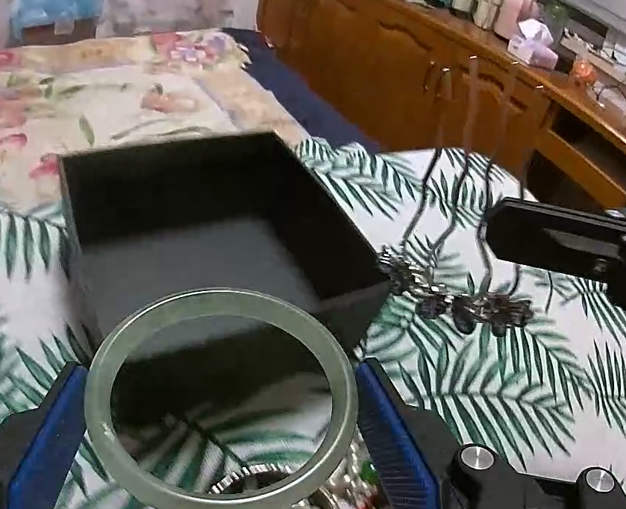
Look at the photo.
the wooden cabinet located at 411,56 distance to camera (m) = 1.426
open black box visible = Yes
